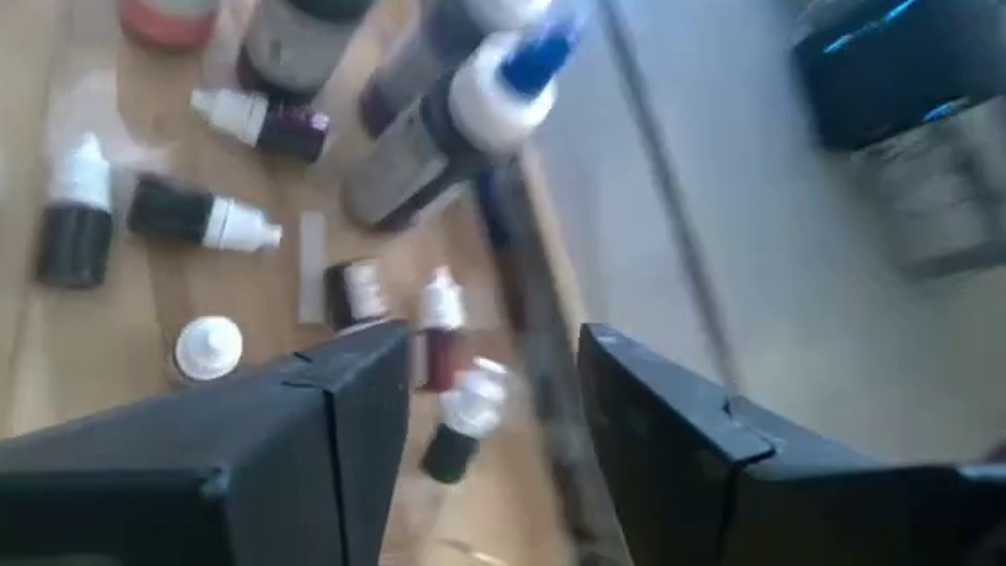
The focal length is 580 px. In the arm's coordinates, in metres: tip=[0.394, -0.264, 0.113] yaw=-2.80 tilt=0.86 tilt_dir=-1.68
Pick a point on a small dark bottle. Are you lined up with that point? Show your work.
Small dark bottle: at (74, 247)
Going straight down, the gripper lands at: (331, 409)
Offset right in the image ≈ -0.088 m
Offset up in the image ≈ 0.043 m
Image right, in the arm's axes = (cos(yaw), sin(yaw)) = (cos(-2.80), sin(-2.80)) = (-0.942, -0.335)
Image up, in the arm's axes = (-sin(yaw), cos(yaw)) = (0.335, -0.942)
Move = offset right * image right + offset up * image up = -0.088 * (-0.942, -0.335) + 0.043 * (0.335, -0.942) = (0.097, -0.011) m
New position = tip + move = (0.394, -0.264) + (0.097, -0.011) = (0.491, -0.275) m
Length of the move = sqrt(0.097^2 + (-0.011)^2) = 0.098 m
Lined up (within 0.02 m)? 0.098 >= 0.02, so no
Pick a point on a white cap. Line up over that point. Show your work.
White cap: at (209, 345)
Going straight down, the gripper lands at: (331, 409)
Offset right in the image ≈ -0.045 m
Offset up in the image ≈ 0.015 m
Image right, in the arm's axes = (cos(yaw), sin(yaw)) = (cos(-2.80), sin(-2.80)) = (-0.942, -0.335)
Image up, in the arm's axes = (-sin(yaw), cos(yaw)) = (0.335, -0.942)
Move = offset right * image right + offset up * image up = -0.045 * (-0.942, -0.335) + 0.015 * (0.335, -0.942) = (0.047, 0.001) m
New position = tip + move = (0.394, -0.264) + (0.047, 0.001) = (0.441, -0.263) m
Length of the move = sqrt(0.047^2 + 0.001^2) = 0.047 m
Lined up to begin with (within 0.02 m)? 0.047 >= 0.02, so no
